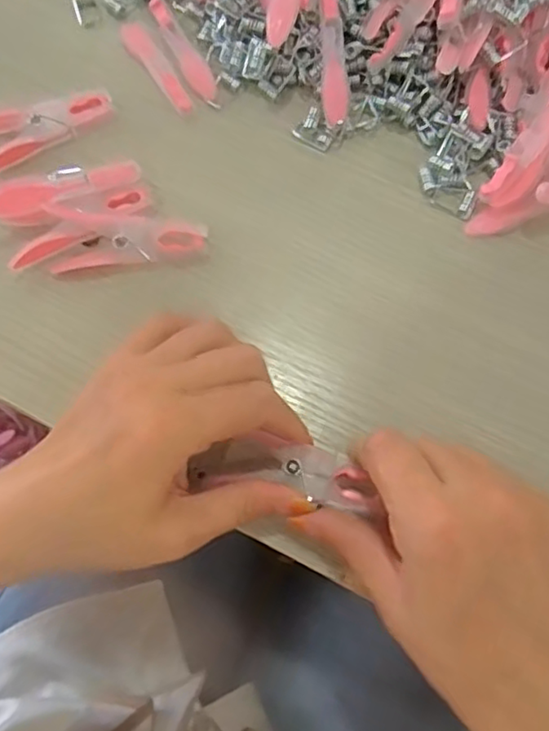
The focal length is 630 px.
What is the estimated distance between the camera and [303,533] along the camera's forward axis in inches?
10.56

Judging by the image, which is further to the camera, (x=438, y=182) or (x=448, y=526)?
(x=438, y=182)

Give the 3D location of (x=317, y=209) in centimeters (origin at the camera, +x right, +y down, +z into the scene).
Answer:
(2.3, -8.5, 33.9)

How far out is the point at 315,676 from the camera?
1.454 feet

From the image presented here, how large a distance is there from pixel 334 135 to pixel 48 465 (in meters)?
0.229

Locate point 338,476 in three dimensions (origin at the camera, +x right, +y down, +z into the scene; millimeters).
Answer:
(27, 47, 273)

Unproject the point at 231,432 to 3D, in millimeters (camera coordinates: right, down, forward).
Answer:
(-17, 26, 249)

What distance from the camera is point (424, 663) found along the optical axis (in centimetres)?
22.5

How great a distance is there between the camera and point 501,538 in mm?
216

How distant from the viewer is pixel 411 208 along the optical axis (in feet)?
1.113

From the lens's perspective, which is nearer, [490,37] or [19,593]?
[490,37]

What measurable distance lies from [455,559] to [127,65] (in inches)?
12.68

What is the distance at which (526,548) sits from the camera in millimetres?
220

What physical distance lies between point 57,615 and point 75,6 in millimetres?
395

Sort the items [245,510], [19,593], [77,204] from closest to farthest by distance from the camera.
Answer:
[245,510], [77,204], [19,593]

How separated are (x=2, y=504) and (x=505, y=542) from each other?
0.188 metres

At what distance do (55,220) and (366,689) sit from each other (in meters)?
0.360

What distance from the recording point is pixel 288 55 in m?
0.351

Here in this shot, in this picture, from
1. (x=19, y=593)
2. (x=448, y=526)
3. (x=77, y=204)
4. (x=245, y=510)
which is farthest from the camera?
(x=19, y=593)

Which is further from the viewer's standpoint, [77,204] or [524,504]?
[77,204]

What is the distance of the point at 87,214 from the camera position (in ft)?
1.065

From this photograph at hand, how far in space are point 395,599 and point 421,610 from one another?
1.3 centimetres

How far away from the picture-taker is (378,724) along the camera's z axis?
1.394ft
